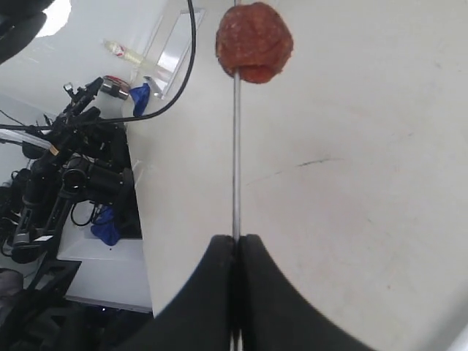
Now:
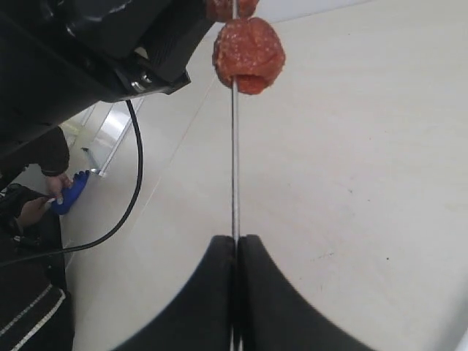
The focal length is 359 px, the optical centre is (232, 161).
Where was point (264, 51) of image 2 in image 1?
moved
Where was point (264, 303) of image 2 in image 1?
on the gripper
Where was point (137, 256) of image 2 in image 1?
[199, 165]
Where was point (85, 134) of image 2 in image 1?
[147, 65]
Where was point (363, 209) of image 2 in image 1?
[455, 82]
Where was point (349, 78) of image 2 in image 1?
out of view
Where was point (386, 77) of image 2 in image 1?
out of view
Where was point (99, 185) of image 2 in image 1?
[161, 109]
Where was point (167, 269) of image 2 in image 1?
[229, 173]
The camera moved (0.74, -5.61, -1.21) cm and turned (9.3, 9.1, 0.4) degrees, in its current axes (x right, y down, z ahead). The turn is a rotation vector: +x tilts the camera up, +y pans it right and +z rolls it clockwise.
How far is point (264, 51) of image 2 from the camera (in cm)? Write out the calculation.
Match in image 1: it moved, so can't triangulate
Estimated depth ~ 11.7 cm
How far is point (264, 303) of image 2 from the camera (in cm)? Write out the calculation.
Match in image 1: it moves with the camera, so can't triangulate
Estimated depth ~ 7.7 cm
